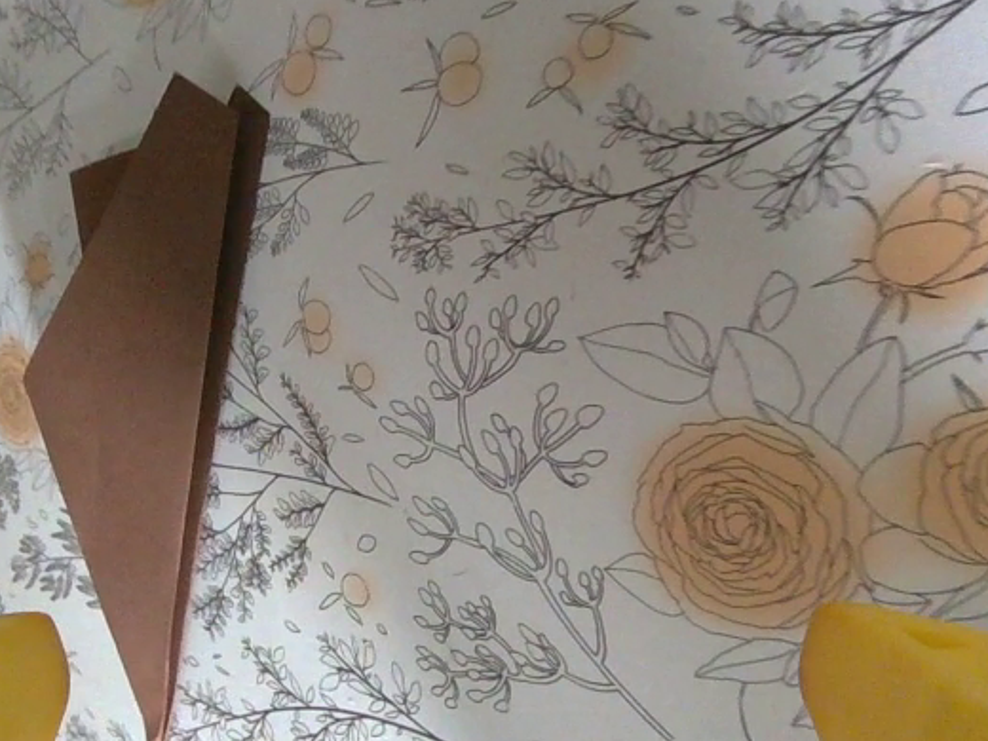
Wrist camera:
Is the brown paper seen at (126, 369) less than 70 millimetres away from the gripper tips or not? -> no
